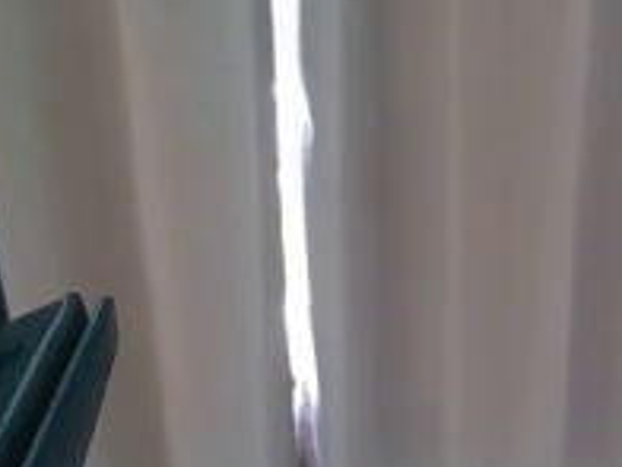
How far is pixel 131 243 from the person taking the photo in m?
0.859

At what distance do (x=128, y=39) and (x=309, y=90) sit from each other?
143mm

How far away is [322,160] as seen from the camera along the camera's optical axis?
0.750 metres

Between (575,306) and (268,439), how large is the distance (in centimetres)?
28.5

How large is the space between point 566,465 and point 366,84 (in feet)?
1.238

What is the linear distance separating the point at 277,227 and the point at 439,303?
0.145 m

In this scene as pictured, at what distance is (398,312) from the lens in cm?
82.9

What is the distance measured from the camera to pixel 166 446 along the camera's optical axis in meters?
0.955

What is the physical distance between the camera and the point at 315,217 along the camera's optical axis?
77.8 centimetres

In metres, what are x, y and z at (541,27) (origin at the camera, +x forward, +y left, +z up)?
(0.704, -0.152, 0.137)

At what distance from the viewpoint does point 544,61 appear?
0.714 meters

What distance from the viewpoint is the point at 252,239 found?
2.616ft

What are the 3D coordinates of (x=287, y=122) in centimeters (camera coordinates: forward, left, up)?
(75.6, 1.7, 7.8)

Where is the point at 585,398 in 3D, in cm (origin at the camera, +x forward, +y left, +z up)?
(84.4, -22.6, -13.5)

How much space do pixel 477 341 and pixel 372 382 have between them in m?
0.093

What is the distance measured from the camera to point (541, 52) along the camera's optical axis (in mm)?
712

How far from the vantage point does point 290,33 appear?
0.726 m
